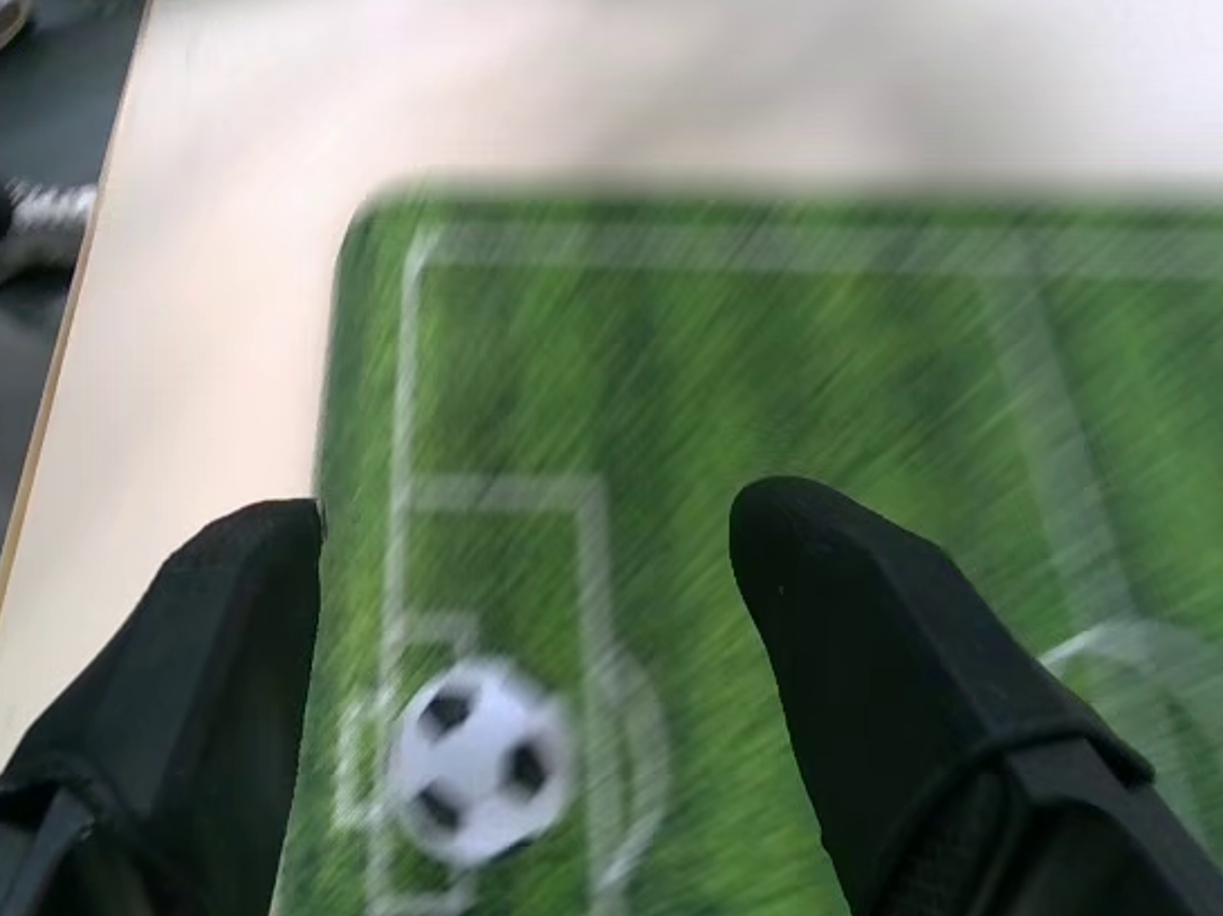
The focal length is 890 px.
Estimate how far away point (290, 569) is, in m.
0.087
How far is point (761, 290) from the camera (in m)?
0.162
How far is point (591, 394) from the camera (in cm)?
15.3
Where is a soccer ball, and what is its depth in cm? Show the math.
Position in the image: (481, 742)
Opposite edges: (395, 815), (559, 712)
Size in the image = sqrt((559 - 395)**2 + (815 - 712)**2) = 194 px
Physical size ~ 2.7 cm
Depth = focal length * physical size / size in the image = 890 * 2.7 / 194 = 12.4 cm
